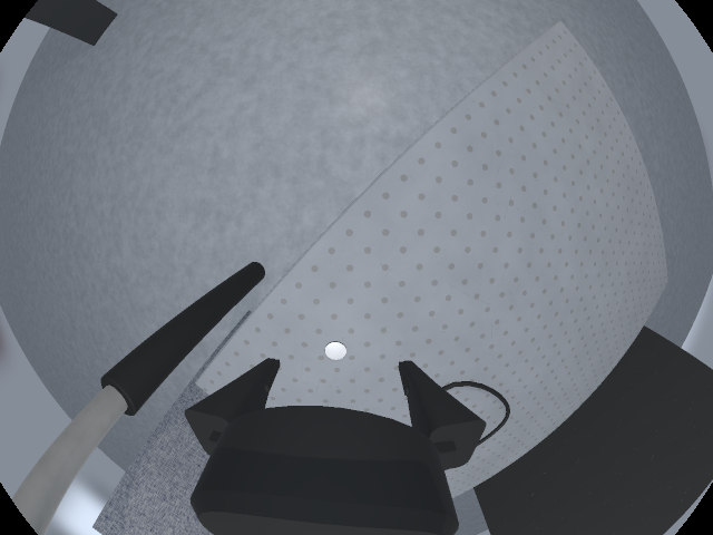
Give me the range from the camera to the coin at (335, 350). (Unit: centimetres) Roughly is fine. Answer in JSON.
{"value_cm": 26}
Estimate the camera's range to the spot at (185, 368). (Unit: centimetres) Roughly is fine. Answer in JSON.
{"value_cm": 120}
Compare the depth of the spot at (312, 10) and the spot at (348, 351). Which is farther? Answer in JSON.
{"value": "spot at (312, 10)"}
Could you check if the spot at (312, 308) is closer to the camera than 45 cm? Answer in JSON.
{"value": true}
distance camera the spot at (446, 239)
(Unit: centimetres) Roughly is fine. Answer in JSON.
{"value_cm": 24}
Let me know the depth of the spot at (487, 229). (Unit: centimetres) Roughly is fine. Answer in JSON.
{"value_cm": 23}
How far away does the spot at (372, 232) sit from the point where this was shot? (Unit: centimetres) Roughly is fine. Answer in JSON.
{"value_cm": 23}
